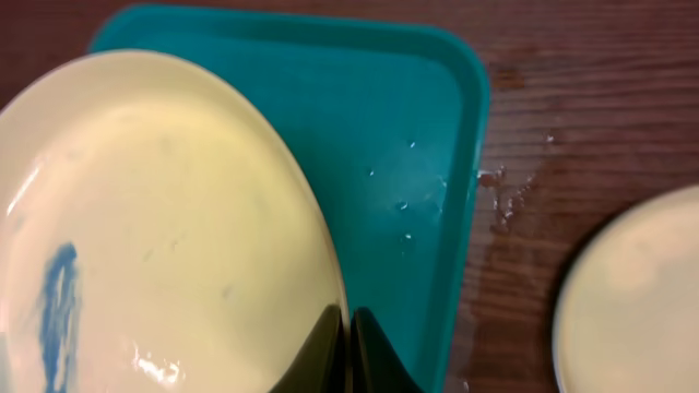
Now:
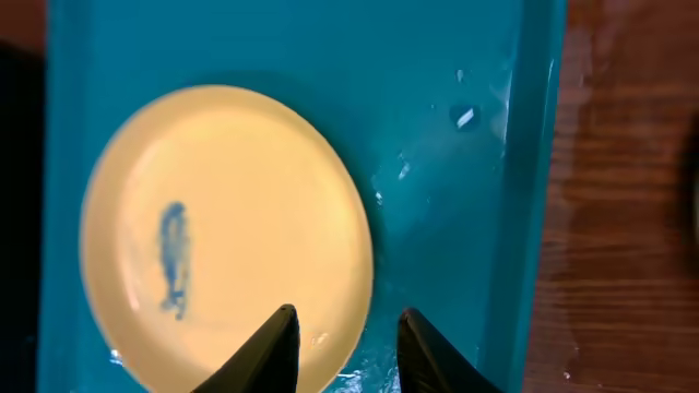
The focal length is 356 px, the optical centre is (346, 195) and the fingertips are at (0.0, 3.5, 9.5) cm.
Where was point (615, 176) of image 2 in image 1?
[506, 301]
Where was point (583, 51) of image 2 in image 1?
[491, 207]
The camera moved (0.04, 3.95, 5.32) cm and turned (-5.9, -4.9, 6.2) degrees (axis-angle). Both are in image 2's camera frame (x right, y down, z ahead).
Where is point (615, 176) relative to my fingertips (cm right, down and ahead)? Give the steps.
Match in image 1: (506, 301)
Lens distortion: small
Corrected for the turn = (506, 301) rotated by (5.9, 4.9, -6.2) degrees = (549, 246)
Shift in y = 246 − 176 = 70 px
Pixels from centre = 246 − 195 = 51 px
Depth = (focal length × move down − pixels from centre × move ahead) / shift = (356 × 3.95 − 51 × 5.32) / 70 = (1406.2 − 271.32) / 70 = 1134.88 / 70 = 16.2 cm
Right of the camera ≈ 12.4 cm
Down from the camera ≈ -0.9 cm
Offset = (right, down, depth) − fingertips = (12.4, -0.9, 16.2) − (0.0, 3.5, 9.5) = (12.4, -4.4, 6.7) cm
Between the fingers? no
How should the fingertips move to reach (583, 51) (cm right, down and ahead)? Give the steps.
Match in image 1: (491, 207)
Lens distortion: small
Corrected for the turn = (491, 207) rotated by (5.9, 4.9, -6.2) degrees = (527, 152)
Shift in y = 152 − 51 = 101 px
Pixels from centre = 152 − 195 = -43 px
Depth = (focal length × move down − pixels from centre × move ahead) / shift = (356 × 3.95 − (-43) × 5.32) / 101 = (1406.2 − (-228.76)) / 101 = 1634.96 / 101 = 16.2 cm
Right of the camera ≈ 11.0 cm
Down from the camera ≈ -6.6 cm
Offset = (right, down, depth) − fingertips = (11.0, -6.6, 16.2) − (0.0, 3.5, 9.5) = (11.0, -10.1, 6.7) cm
Between the fingers? no
